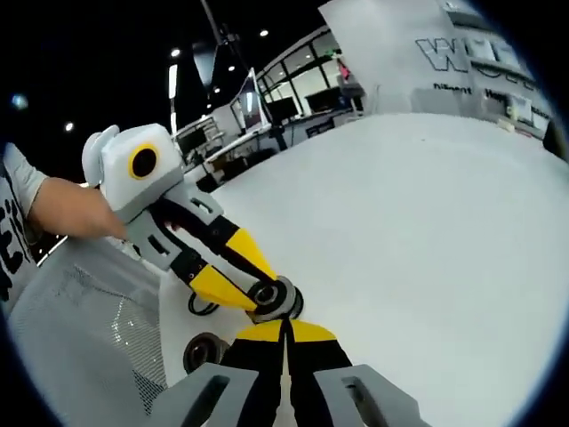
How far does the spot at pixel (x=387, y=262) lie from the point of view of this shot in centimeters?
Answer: 12.8
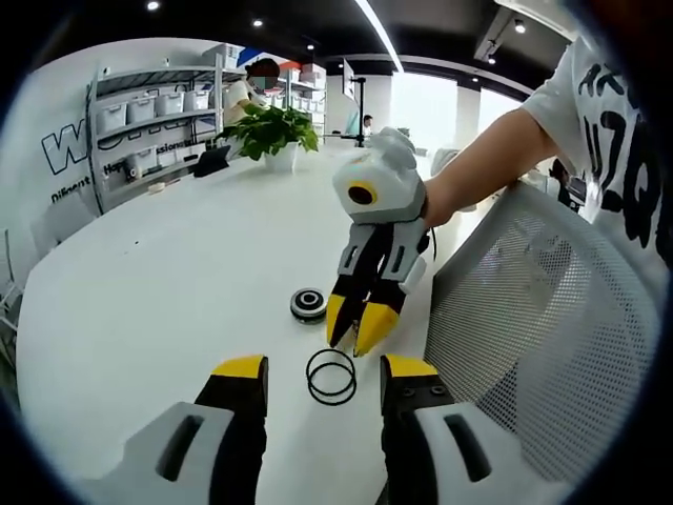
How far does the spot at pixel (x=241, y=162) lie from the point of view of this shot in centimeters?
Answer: 118.9
